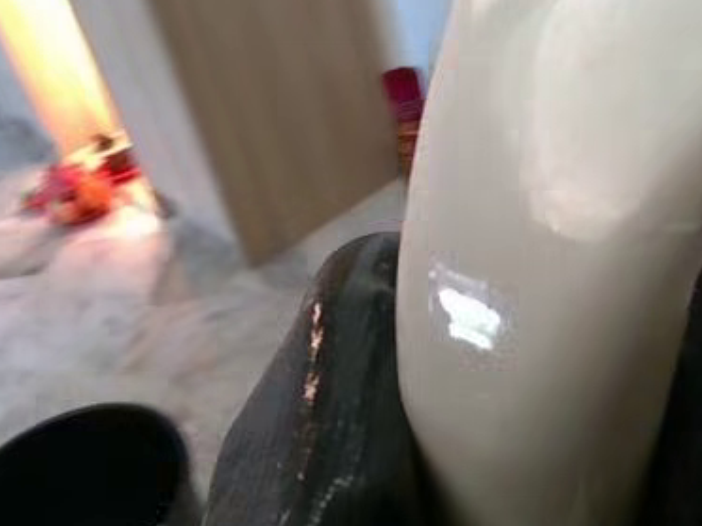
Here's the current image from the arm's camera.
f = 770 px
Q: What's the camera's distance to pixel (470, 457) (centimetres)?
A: 5.9 cm from the camera.
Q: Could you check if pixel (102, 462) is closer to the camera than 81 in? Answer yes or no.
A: yes
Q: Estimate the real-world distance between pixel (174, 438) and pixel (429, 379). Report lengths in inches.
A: approx 32.7 in
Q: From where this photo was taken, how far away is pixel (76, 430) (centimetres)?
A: 92.2 cm or so.
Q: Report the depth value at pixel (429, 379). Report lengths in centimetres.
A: About 6.0 cm.
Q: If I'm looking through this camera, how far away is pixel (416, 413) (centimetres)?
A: Its depth is about 6.1 cm.
